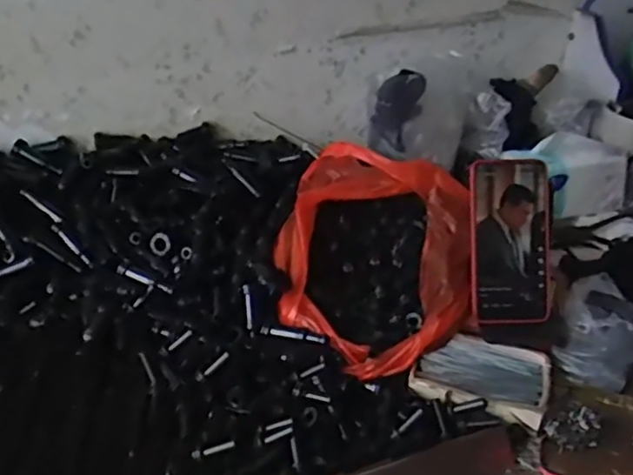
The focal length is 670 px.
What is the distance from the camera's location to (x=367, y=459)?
0.588m

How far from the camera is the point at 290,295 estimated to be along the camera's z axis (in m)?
0.686

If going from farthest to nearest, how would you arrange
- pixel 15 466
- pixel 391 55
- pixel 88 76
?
pixel 391 55 → pixel 88 76 → pixel 15 466

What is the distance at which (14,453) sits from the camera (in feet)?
1.764

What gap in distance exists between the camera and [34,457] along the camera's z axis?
1.759ft

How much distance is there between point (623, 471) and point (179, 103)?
26.33 inches

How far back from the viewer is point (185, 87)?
88.4 cm

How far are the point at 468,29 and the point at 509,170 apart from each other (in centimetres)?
39.2

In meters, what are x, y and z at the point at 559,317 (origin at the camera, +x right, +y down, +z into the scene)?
(0.255, 0.084, 0.699)

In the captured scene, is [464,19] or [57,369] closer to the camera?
[57,369]

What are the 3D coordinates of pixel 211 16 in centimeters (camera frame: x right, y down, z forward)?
(-13.2, -28.0, 84.2)

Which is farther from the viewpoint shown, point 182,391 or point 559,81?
point 559,81

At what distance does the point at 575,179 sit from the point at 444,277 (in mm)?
330

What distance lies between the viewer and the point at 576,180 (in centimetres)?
89.2

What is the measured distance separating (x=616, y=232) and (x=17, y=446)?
74.8 centimetres

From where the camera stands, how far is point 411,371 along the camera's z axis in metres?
0.644

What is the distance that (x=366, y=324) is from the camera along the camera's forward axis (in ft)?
2.214

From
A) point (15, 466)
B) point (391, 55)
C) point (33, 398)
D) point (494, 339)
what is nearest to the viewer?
point (15, 466)

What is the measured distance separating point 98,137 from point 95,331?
323 mm

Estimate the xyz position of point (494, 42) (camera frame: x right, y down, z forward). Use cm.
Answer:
(27.2, -29.9, 102.1)

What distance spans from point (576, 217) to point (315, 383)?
0.481m

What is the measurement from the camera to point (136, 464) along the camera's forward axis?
54.9cm

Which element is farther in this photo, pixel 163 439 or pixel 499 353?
pixel 499 353
